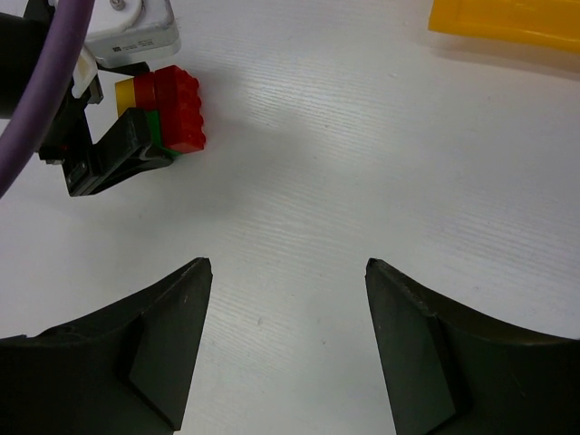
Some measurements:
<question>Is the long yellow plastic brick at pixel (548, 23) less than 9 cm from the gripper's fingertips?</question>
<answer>No</answer>
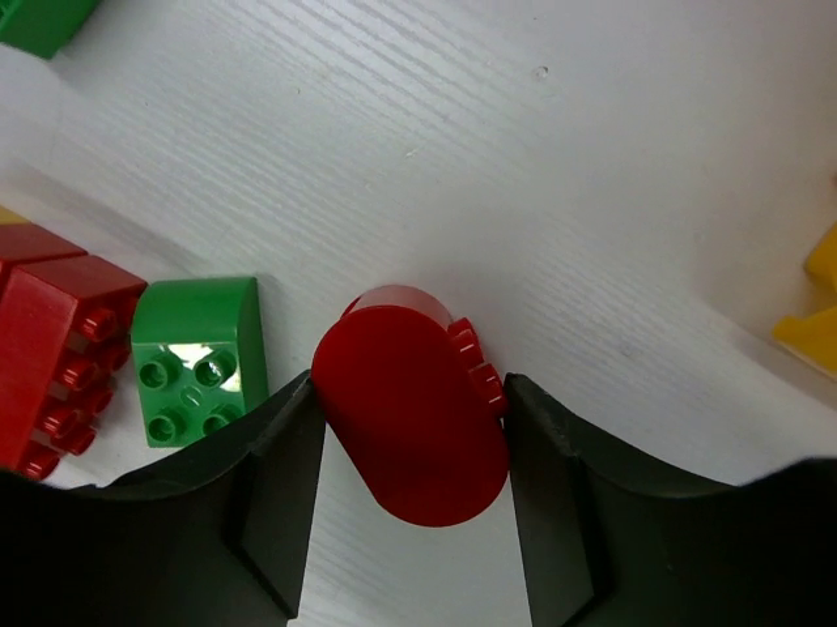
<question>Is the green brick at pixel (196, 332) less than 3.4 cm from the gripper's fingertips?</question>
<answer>No</answer>
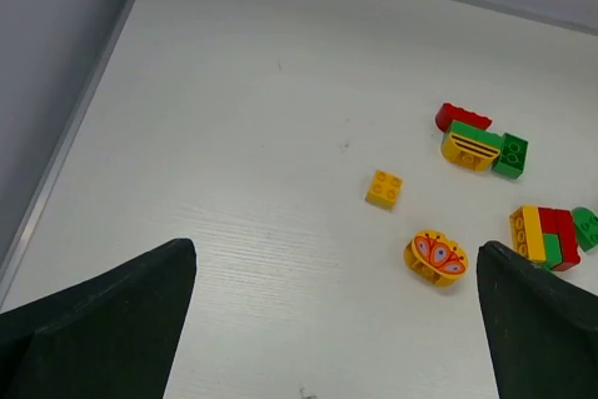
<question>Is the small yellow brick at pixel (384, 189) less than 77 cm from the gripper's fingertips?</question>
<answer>Yes</answer>
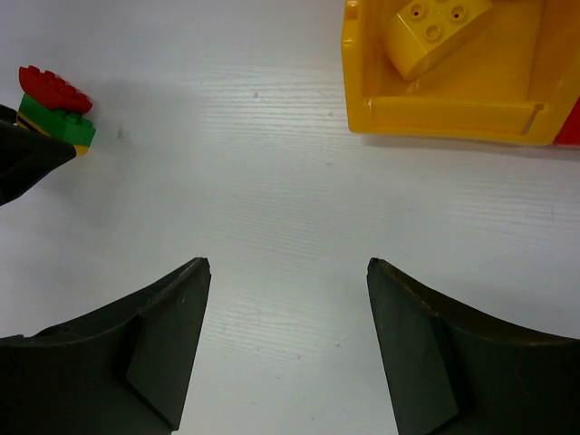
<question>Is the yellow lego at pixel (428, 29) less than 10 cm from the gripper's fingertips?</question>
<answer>No</answer>
